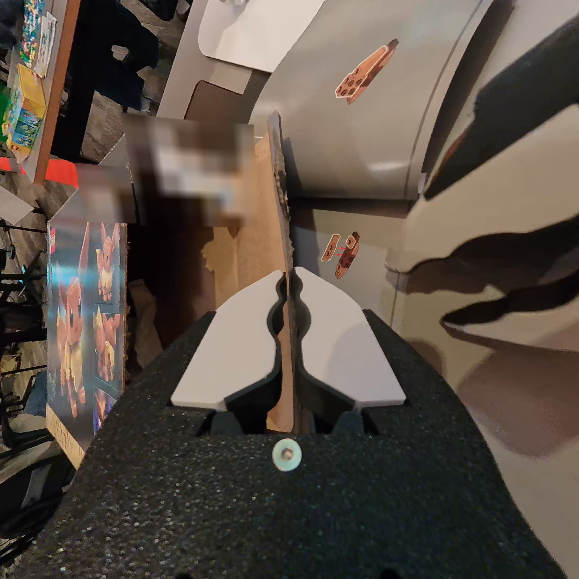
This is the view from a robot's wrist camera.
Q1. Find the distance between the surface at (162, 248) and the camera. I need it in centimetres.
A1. 28.9 centimetres

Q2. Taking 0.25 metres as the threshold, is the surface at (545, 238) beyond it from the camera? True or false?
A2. false

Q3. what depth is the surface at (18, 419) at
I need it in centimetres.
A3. 145.7 centimetres

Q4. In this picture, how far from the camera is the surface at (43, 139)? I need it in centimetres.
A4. 98.0 centimetres

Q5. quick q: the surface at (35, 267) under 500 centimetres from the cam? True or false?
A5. true

